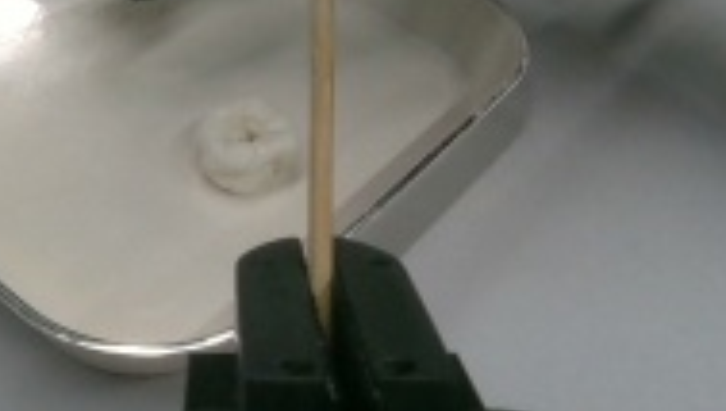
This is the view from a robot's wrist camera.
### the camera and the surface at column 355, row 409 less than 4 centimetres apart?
No.

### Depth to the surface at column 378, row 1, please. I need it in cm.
Approximately 24 centimetres.

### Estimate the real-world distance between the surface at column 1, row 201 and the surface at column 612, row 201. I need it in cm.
Approximately 14 centimetres.

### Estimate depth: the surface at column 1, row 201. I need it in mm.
Approximately 166 millimetres.

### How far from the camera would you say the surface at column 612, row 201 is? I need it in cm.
Approximately 21 centimetres.

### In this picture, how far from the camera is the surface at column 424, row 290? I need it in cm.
Approximately 18 centimetres.

